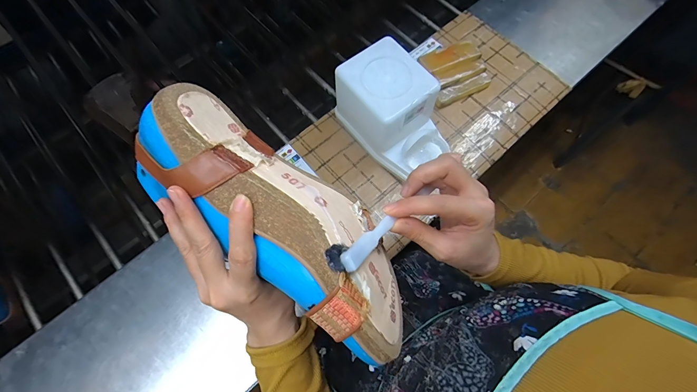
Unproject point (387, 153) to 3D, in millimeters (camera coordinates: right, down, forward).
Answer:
(55, -61, 441)

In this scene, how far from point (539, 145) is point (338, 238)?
1438 millimetres

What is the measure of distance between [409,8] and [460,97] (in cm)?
27.8

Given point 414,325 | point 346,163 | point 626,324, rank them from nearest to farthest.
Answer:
point 626,324 → point 414,325 → point 346,163

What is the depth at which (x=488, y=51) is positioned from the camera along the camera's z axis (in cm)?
53.8

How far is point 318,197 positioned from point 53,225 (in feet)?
2.502

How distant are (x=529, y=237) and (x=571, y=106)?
2.108 feet

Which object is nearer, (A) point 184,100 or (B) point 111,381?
(A) point 184,100

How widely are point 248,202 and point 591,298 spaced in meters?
0.255

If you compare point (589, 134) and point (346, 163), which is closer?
point (346, 163)

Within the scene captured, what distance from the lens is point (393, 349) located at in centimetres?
22.6

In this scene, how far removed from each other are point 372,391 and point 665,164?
1.774 m

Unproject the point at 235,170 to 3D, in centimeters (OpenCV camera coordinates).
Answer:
(-8.0, -1.8, 22.1)

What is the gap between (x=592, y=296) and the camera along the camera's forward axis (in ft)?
0.747

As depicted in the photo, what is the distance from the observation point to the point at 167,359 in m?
0.387

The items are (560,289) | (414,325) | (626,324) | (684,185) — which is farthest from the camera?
(684,185)

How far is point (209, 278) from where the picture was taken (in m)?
0.233

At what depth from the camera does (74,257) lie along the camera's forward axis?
70.1 centimetres

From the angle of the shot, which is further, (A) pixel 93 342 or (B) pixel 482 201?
(A) pixel 93 342

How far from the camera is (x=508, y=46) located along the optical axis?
1.775 ft

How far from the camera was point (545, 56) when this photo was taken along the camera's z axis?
548 mm

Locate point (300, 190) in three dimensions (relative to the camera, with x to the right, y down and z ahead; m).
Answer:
(-0.036, -0.004, 0.234)

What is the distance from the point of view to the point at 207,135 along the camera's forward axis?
0.734 ft
